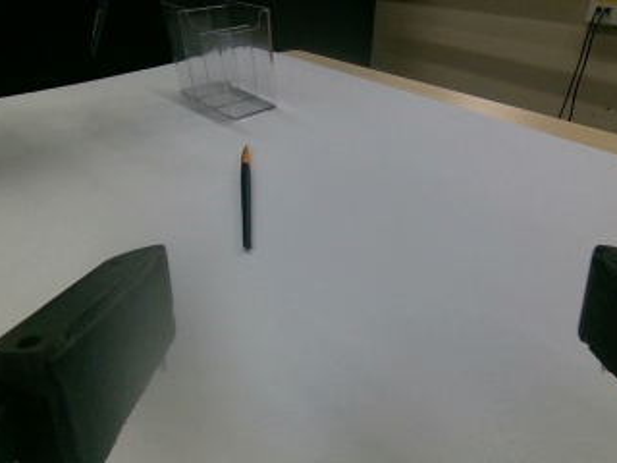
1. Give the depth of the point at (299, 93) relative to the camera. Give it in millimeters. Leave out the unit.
506
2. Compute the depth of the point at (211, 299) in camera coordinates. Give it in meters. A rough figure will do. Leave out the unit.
0.24
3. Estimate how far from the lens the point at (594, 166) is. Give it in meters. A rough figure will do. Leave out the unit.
0.34
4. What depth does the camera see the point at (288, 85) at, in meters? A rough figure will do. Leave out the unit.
0.53
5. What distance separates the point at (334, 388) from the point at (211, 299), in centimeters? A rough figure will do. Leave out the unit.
9
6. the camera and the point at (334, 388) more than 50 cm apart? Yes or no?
No
